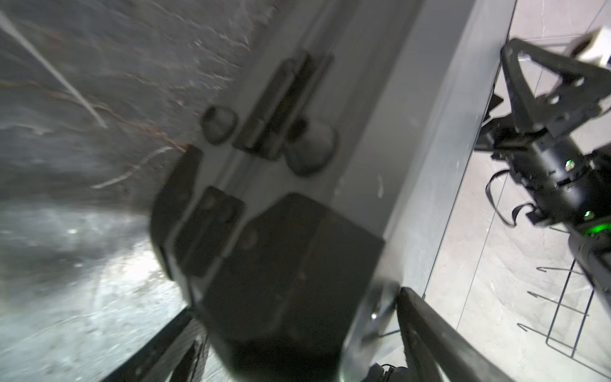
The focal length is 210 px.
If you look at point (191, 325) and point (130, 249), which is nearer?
point (191, 325)

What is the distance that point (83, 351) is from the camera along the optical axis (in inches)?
3.72

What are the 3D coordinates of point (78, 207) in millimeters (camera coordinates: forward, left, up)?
(83, 87, -8)

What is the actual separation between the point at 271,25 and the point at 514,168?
0.323 m

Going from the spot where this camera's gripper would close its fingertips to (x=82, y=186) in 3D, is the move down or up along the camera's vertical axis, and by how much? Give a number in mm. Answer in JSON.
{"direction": "up", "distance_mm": 50}

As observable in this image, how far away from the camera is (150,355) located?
0.060 meters

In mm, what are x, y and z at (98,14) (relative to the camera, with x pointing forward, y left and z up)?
(74, 72, 56)

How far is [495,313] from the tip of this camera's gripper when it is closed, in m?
0.751

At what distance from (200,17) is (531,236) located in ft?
2.575

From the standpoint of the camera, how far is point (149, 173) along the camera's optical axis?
97 mm

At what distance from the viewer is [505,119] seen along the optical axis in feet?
0.803

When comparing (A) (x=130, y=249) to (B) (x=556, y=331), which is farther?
(B) (x=556, y=331)

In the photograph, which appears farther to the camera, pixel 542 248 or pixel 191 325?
pixel 542 248

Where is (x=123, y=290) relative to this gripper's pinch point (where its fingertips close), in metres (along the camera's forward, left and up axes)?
(0.005, 0.085, 0.004)

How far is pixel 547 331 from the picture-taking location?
51.6 cm

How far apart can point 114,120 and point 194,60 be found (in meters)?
0.042

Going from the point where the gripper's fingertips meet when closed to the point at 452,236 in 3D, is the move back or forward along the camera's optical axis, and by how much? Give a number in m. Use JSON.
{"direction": "forward", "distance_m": 0.537}

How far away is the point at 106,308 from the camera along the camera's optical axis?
0.097 m

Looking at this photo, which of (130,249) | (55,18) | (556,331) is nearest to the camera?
(55,18)

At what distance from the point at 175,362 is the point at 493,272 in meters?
0.771

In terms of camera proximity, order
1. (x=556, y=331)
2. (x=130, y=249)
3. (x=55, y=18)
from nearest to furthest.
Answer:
(x=55, y=18) < (x=130, y=249) < (x=556, y=331)

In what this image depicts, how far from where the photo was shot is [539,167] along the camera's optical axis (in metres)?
0.238

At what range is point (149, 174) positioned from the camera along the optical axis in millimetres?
98

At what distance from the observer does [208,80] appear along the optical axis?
10.7cm

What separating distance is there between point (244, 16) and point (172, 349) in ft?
0.459

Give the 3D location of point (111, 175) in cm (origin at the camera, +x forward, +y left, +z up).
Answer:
(8.8, 7.9, 0.4)

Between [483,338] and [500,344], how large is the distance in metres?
0.035
